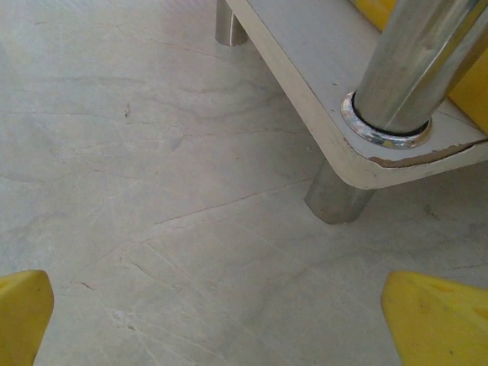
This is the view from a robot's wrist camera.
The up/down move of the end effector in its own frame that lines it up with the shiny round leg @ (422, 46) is 6.3 centimeters up.
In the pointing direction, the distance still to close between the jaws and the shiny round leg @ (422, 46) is 2.1 centimeters.
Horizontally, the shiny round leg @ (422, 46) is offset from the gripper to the right.
